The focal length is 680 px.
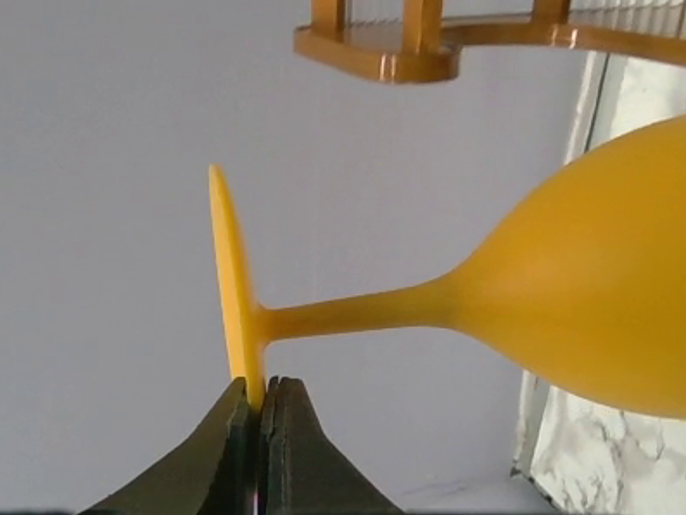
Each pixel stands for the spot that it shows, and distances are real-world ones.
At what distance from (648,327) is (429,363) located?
20.77 inches

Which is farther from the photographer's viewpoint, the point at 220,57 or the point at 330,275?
the point at 330,275

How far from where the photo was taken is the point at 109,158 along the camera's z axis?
447 mm

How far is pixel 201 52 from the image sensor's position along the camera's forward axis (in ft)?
1.466

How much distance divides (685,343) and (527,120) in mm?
471

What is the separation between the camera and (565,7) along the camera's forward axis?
15.04 inches

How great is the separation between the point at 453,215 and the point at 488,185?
3.9cm

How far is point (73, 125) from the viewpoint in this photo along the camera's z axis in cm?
42.9

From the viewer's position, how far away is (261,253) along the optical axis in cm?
52.9

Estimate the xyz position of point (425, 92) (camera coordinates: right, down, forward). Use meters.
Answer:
(0.063, -0.125, 0.535)

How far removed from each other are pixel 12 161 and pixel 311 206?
8.51 inches

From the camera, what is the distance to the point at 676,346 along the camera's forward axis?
0.145 meters

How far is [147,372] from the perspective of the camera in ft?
1.728

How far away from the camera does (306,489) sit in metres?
0.082

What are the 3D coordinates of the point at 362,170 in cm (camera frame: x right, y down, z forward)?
(1.4, -6.7, 53.8)

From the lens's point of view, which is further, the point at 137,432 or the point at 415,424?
the point at 415,424

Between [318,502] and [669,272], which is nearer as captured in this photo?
[318,502]

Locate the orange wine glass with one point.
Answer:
(673, 303)
